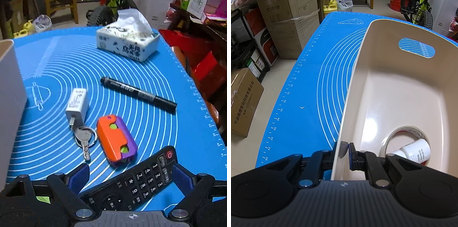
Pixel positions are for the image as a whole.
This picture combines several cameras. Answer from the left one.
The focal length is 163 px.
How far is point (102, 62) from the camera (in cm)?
33.5
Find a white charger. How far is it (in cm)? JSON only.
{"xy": [77, 104], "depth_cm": 21.3}
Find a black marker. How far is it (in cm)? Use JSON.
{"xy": [138, 94], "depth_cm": 27.4}
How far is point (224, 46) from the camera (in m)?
0.575
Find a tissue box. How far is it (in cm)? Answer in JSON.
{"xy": [127, 42], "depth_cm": 32.3}
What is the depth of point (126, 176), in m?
0.161
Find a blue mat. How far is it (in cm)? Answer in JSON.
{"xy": [155, 128], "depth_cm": 24.9}
